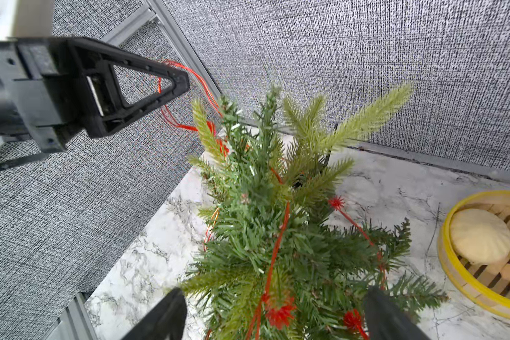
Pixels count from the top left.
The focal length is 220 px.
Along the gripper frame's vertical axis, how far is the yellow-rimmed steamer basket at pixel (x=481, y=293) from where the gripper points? down 7.1 inches
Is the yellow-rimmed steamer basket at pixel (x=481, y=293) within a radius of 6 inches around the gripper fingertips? no
